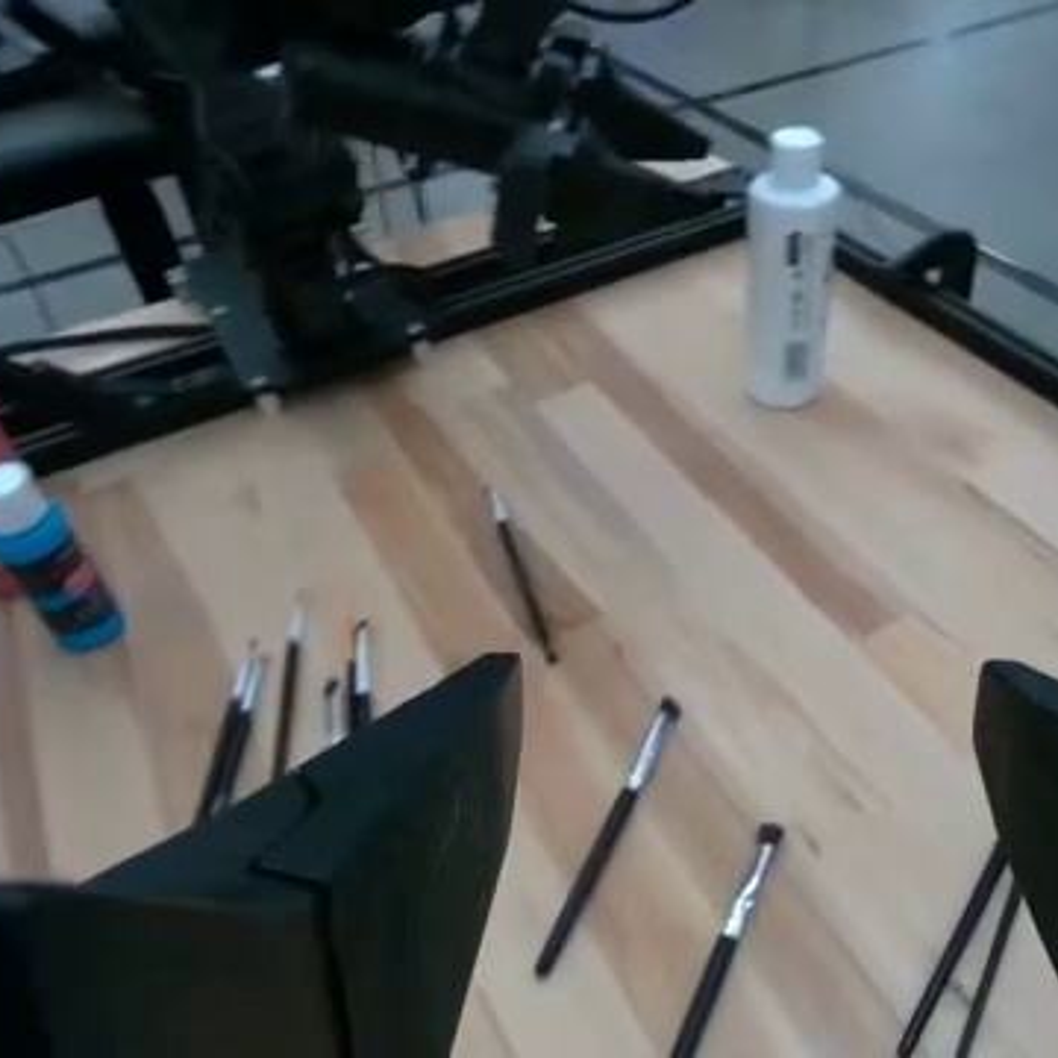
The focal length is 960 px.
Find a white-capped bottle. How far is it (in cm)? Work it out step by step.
Location: (794, 195)
Endpoints: (793, 127), (793, 407)
Apparent size = 407 − 127 = 280 px
True size ≈ 16.3 cm
Depth = focal length × true size / apparent size = 960 × 16.3 / 280 = 55.9 cm
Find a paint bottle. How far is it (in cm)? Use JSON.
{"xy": [30, 542], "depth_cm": 43.2}
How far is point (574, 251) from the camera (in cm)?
74.2
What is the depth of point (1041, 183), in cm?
278.5
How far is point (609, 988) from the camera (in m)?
0.350
